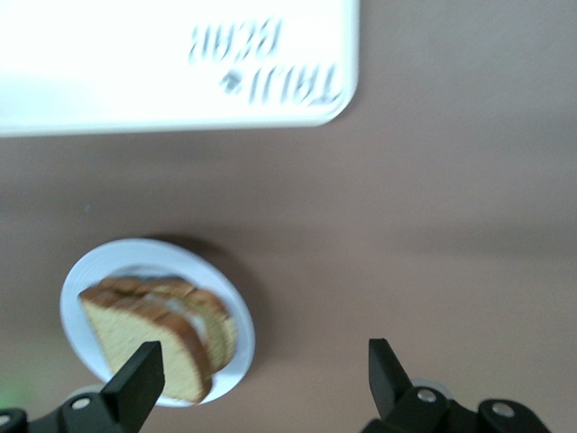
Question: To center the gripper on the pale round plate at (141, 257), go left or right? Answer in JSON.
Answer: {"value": "left"}

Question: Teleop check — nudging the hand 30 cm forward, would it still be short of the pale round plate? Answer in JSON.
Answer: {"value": false}

